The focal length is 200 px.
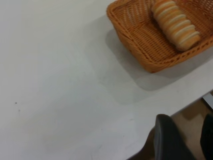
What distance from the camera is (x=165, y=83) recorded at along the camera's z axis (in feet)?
1.573

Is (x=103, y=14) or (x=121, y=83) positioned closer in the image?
(x=121, y=83)

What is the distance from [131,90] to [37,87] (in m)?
0.223

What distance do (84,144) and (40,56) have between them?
0.834 feet

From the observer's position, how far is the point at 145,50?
511 millimetres

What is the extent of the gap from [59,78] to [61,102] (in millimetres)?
65

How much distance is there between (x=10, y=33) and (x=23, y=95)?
200 millimetres

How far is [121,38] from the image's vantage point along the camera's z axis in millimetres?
495

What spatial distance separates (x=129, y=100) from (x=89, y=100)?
0.297 ft

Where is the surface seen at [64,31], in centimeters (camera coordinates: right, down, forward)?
(-12.1, -14.0, 56.3)

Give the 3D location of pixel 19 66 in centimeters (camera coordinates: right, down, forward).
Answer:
(-22.3, -4.0, 51.7)

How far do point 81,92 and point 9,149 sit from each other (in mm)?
189

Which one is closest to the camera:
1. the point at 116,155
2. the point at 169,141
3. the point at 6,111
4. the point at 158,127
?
the point at 169,141

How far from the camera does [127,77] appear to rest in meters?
0.490

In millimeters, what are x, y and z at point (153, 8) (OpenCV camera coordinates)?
(113, -187, 519)

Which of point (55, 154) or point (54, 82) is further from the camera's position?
point (54, 82)

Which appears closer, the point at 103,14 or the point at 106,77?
the point at 106,77

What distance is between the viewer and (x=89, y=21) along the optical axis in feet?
1.889

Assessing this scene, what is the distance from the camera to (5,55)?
534 millimetres

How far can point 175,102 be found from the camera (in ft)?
1.499

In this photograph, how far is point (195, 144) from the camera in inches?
48.09

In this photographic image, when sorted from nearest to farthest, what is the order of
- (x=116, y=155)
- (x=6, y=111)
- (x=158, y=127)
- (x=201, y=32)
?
(x=158, y=127) < (x=116, y=155) < (x=6, y=111) < (x=201, y=32)

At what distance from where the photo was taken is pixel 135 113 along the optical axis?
44.8 centimetres
